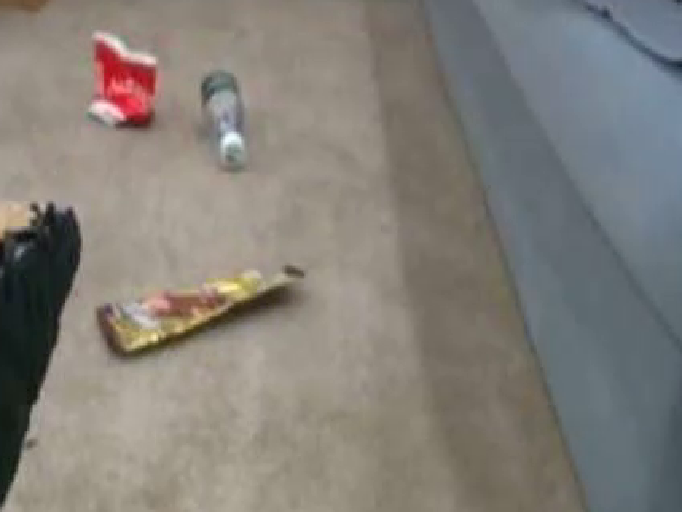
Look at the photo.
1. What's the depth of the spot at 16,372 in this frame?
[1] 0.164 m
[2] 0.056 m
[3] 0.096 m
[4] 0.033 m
[3] 0.096 m
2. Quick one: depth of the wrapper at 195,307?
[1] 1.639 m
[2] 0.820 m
[2] 0.820 m
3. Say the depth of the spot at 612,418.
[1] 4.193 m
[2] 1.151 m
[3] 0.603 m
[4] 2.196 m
[3] 0.603 m
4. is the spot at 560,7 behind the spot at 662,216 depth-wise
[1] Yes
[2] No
[1] Yes
